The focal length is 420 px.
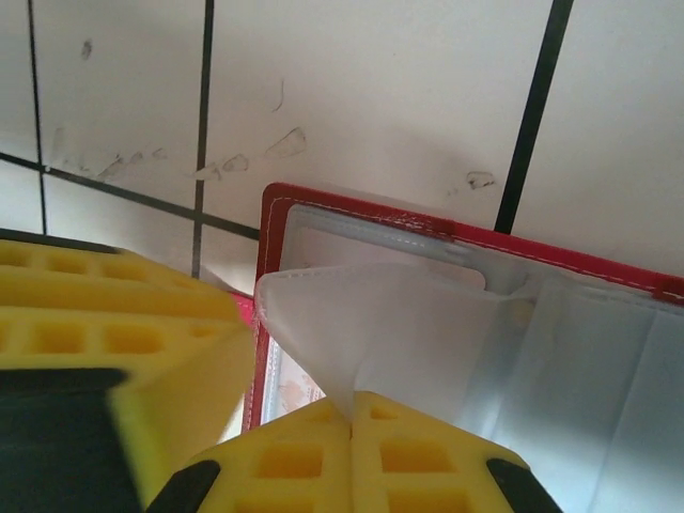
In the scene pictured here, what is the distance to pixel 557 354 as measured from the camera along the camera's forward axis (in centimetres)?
9.8

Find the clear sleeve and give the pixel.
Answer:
[374,321]

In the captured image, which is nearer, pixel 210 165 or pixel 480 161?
pixel 480 161

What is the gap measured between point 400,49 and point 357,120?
0.020 meters

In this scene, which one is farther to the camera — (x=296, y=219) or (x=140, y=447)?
(x=296, y=219)

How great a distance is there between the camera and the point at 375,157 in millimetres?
113

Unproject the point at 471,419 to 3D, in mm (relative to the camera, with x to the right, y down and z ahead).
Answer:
(34, 41, 108)

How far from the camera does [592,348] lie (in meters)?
0.095

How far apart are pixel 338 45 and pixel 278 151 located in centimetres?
3.4

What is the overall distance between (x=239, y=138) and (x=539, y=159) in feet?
0.287

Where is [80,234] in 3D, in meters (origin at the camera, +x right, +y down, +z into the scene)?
(-0.116, -0.012, 0.186)

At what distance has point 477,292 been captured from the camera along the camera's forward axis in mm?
105

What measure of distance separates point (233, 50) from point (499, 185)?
8.9 cm

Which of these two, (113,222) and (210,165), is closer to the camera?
(210,165)

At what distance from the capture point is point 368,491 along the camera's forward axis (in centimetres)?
5.6

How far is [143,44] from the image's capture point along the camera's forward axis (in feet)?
0.477

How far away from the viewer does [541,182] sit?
3.76 inches

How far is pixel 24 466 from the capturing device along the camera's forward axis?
61 mm
